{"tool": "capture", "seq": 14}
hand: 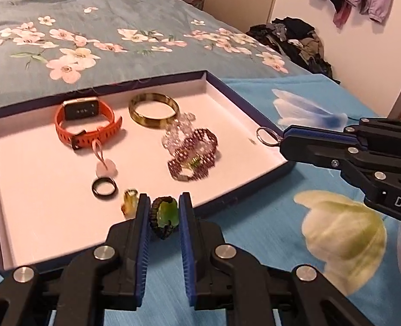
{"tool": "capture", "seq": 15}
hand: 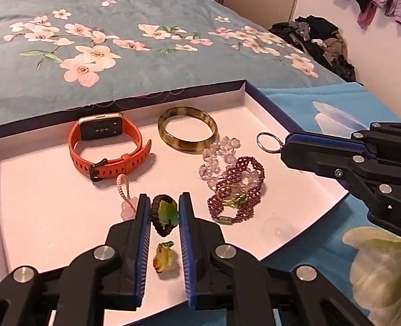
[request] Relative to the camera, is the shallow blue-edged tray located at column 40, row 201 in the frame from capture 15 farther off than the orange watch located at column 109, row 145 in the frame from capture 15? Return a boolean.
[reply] False
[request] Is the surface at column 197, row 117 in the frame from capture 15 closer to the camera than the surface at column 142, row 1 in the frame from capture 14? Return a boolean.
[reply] True
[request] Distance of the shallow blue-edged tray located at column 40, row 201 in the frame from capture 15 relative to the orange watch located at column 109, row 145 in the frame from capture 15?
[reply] Approximately 0.085 meters
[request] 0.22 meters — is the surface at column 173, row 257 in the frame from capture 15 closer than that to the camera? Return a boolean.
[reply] True
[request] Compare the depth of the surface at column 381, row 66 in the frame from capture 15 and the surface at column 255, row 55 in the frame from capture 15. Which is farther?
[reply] The surface at column 381, row 66 in the frame from capture 15
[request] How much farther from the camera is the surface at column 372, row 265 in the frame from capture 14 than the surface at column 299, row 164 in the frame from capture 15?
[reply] 0.060 meters
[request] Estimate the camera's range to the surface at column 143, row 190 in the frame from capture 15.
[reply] Approximately 0.212 meters
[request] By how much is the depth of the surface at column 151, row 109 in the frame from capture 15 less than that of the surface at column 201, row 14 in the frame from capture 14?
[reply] 0.820 meters
